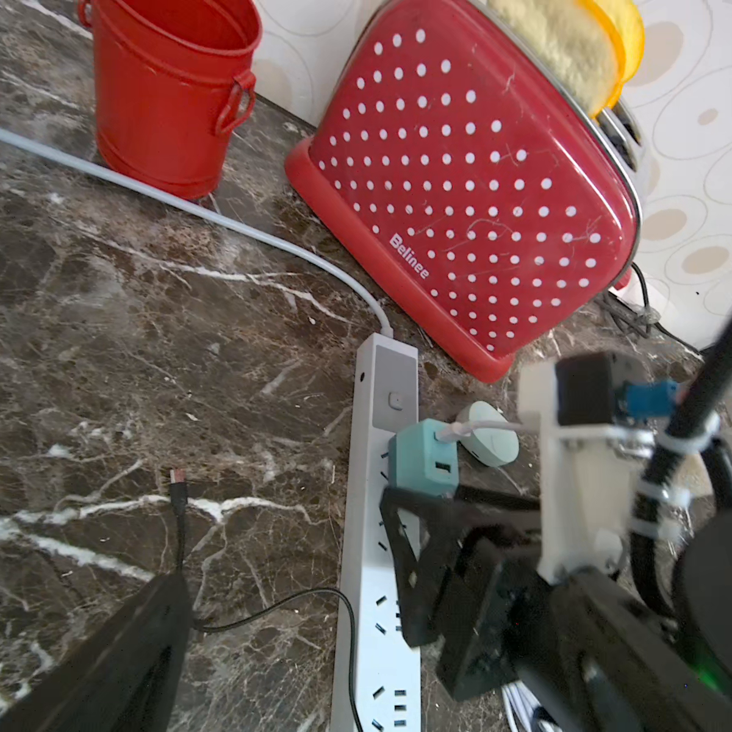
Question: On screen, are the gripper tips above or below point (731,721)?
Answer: above

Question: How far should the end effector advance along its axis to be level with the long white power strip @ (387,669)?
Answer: 7.2 cm

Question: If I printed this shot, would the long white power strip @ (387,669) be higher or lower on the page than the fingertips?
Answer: lower

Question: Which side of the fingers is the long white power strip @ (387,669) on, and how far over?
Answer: right 1.1 cm

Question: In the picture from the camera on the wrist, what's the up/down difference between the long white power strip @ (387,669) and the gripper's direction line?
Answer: down 16.1 cm

